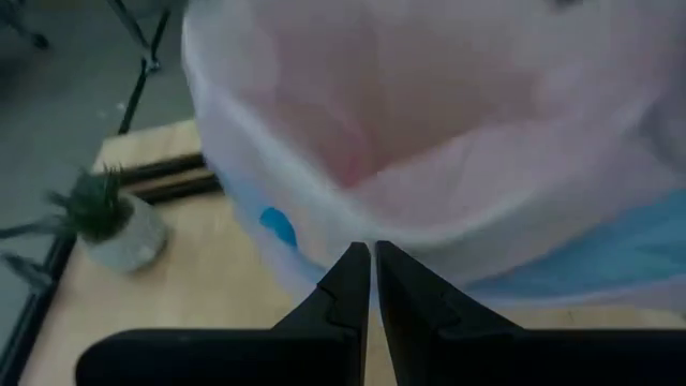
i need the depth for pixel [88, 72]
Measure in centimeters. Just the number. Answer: 277
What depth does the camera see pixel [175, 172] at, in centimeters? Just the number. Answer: 57
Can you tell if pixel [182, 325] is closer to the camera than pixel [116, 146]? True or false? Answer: True.
